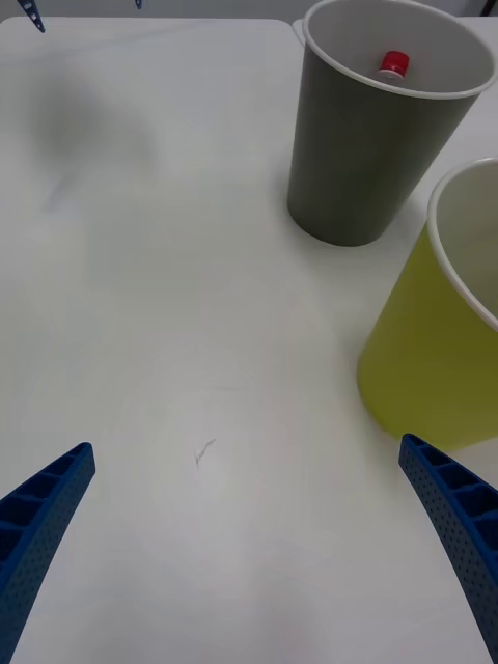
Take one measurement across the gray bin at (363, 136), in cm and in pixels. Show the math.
Physical size ~ 17.4 cm
Opposite edges: (296, 116), (455, 130)
Apparent size = sqrt((455 - 296)**2 + (130 - 116)**2) = 160 px
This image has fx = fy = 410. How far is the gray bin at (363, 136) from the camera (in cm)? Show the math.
Distance from the camera = focal length * physical size / apparent size = 410 * 17.4 / 160 = 44.6 cm
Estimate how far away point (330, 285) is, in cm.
53.2
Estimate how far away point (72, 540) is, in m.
0.342
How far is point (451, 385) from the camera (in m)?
0.309
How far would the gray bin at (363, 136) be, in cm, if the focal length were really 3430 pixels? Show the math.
Distance from the camera = focal length * physical size / apparent size = 3430 * 17.4 / 160 = 373.0 cm
